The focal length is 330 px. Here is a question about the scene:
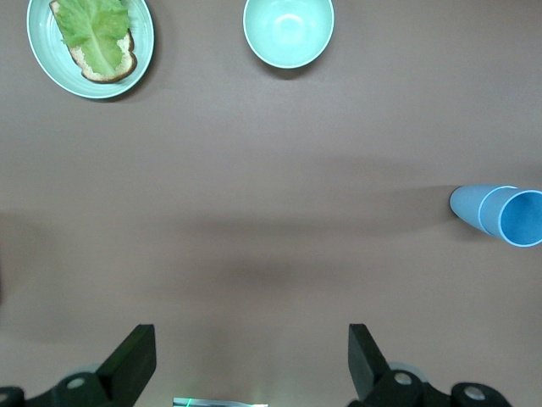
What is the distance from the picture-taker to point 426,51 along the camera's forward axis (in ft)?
1.77

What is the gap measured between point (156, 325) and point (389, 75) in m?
0.62

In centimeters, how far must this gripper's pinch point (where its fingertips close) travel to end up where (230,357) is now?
54.5

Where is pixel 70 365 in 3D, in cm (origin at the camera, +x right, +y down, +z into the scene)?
(-41.1, 31.9, 65.8)

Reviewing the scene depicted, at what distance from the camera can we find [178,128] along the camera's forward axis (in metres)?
0.57

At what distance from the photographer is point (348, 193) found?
1.919 ft

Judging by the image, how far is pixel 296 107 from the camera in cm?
55.8

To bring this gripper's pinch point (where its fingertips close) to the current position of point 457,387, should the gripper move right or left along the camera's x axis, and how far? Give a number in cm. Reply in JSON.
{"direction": "right", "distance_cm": 6.6}

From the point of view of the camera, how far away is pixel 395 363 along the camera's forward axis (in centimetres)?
63.9

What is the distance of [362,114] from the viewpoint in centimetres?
55.9

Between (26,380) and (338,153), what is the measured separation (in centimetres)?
76.7

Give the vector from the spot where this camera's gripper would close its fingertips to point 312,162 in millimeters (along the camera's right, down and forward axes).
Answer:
(79, -141, 411)

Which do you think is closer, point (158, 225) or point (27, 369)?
point (158, 225)

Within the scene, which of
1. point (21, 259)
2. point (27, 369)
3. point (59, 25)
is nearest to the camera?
point (59, 25)

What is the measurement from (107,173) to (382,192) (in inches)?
19.37

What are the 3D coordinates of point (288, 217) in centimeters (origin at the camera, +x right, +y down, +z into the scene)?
(2.6, 1.8, 59.4)

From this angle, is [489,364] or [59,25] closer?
[59,25]

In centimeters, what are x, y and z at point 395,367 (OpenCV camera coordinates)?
(23.9, 31.5, 64.0)

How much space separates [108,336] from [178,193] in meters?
0.32

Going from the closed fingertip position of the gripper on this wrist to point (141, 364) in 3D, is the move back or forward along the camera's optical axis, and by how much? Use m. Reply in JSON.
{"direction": "back", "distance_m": 0.029}

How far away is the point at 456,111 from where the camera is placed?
1.823 ft

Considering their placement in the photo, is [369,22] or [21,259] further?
[21,259]

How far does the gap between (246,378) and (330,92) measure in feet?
1.87

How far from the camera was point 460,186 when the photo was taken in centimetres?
57.9

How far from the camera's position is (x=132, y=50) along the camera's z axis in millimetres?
534

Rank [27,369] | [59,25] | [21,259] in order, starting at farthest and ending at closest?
1. [27,369]
2. [21,259]
3. [59,25]

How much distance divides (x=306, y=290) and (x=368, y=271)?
12.1cm
